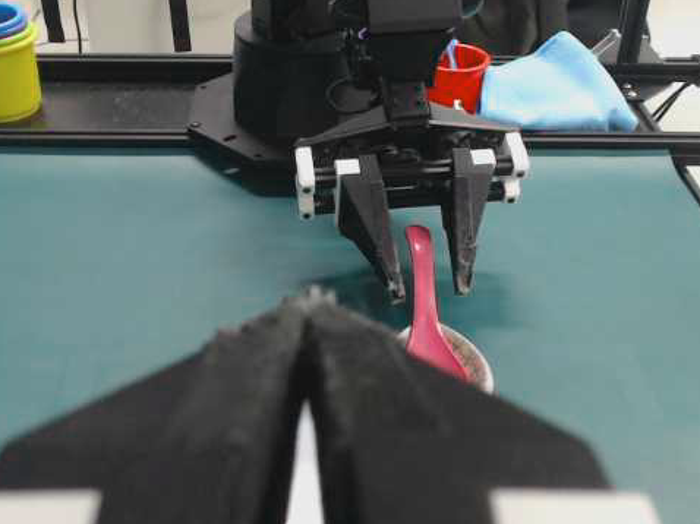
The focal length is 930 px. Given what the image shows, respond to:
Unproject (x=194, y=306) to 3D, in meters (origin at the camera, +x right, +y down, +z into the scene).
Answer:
(-0.098, 0.028, 0.583)

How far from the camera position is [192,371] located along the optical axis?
85 mm

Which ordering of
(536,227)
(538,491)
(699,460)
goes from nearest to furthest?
1. (538,491)
2. (699,460)
3. (536,227)

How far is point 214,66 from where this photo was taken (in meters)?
0.896

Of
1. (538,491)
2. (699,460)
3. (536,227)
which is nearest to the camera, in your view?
(538,491)

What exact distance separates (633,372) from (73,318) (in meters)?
0.337

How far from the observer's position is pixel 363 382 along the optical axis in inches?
3.23

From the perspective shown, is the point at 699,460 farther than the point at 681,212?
No

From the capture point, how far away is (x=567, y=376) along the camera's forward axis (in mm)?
541

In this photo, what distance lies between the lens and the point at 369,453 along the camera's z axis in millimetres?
65

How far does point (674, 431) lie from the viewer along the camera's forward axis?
1.660ft

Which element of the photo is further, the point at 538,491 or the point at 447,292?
the point at 447,292

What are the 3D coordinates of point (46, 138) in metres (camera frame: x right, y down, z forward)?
(-0.250, -0.102, 0.756)

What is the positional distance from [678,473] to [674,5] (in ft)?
12.053

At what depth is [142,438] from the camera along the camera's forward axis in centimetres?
6.9

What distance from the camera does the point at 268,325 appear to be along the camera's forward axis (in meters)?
0.103

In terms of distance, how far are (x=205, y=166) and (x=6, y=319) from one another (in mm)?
228

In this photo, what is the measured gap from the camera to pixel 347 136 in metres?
0.576

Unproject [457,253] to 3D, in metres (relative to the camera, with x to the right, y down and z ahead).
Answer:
(0.065, -0.005, 0.566)

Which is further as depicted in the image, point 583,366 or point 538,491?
point 583,366

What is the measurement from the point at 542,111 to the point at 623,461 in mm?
397

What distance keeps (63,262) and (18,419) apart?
15.1 centimetres

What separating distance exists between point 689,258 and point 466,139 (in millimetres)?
186
